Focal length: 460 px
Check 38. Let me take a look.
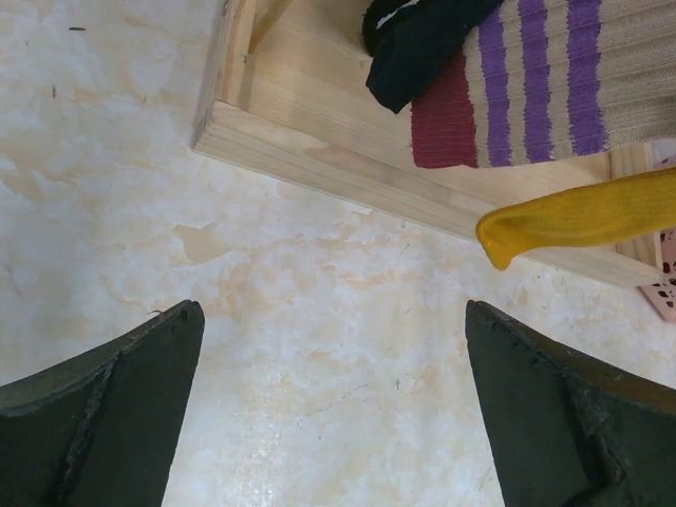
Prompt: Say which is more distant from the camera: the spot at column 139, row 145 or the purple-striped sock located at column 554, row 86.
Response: the spot at column 139, row 145

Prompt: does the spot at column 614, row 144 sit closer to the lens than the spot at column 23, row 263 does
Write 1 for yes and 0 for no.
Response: 1

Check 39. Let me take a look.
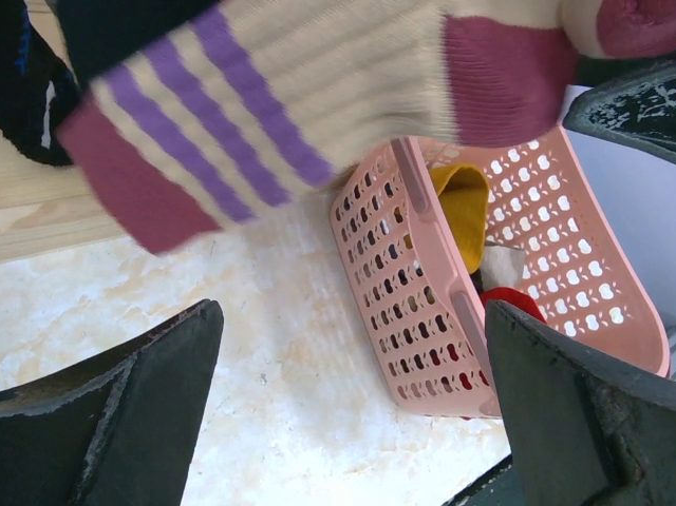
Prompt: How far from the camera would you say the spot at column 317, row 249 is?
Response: roughly 45.1 cm

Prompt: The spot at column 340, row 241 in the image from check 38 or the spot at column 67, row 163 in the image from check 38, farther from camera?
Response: the spot at column 340, row 241 in the image from check 38

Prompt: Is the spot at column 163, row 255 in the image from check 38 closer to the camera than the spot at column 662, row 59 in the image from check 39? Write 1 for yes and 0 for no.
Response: 0

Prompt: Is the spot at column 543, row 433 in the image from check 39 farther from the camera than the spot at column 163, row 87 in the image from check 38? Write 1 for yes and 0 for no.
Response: 0

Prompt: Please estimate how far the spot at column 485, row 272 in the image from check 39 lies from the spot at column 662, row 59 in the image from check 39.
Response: roughly 32.4 cm

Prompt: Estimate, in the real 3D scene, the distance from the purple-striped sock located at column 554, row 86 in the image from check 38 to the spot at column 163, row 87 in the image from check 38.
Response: roughly 26.3 cm

